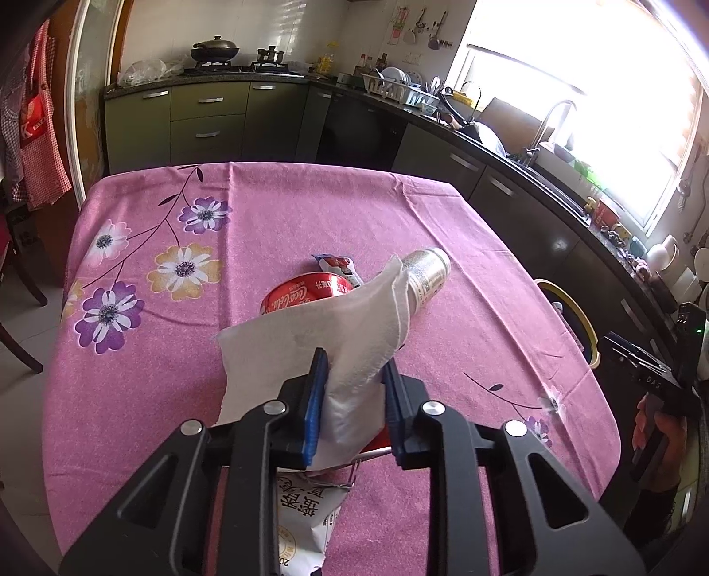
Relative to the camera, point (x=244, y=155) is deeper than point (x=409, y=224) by 44.8 inches.
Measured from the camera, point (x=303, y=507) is 3.7 inches away.
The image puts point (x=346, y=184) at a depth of 15.2 inches.
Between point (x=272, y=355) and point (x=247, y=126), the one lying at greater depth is point (x=247, y=126).
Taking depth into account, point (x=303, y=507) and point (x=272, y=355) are 3.1 inches apart.
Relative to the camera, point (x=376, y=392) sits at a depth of 4.1 inches.
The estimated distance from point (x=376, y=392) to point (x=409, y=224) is 12.3 inches.
